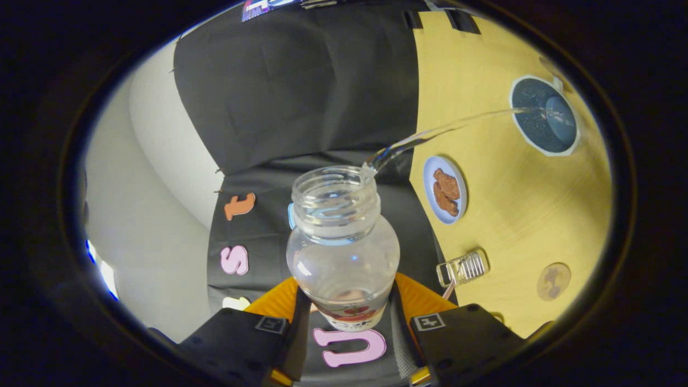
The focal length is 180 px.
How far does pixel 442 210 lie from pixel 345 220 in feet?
1.439

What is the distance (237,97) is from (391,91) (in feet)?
3.224

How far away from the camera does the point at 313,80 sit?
0.831m

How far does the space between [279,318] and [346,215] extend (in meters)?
0.071

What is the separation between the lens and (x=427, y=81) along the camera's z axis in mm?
337

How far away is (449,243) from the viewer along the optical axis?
16.78 inches

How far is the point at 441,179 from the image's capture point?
0.408 m

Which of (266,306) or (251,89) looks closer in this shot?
(266,306)

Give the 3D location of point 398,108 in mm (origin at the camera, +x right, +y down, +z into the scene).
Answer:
(305, -566, 902)

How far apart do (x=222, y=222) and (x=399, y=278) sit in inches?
51.77

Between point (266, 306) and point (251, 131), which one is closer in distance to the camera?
point (266, 306)

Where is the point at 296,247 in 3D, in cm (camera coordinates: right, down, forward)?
(-2.5, 3.2, 9.0)

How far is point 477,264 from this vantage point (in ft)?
0.836

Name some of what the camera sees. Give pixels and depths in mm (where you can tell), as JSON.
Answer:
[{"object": "cup", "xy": [543, 116]}, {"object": "bottle", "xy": [342, 256], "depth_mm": 82}, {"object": "clear stream", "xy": [436, 132]}, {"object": "table", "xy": [514, 217]}]

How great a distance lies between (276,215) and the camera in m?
0.949

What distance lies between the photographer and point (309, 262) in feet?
0.276

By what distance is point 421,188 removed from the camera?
591 millimetres

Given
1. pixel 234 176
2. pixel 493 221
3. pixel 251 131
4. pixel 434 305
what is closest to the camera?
pixel 434 305
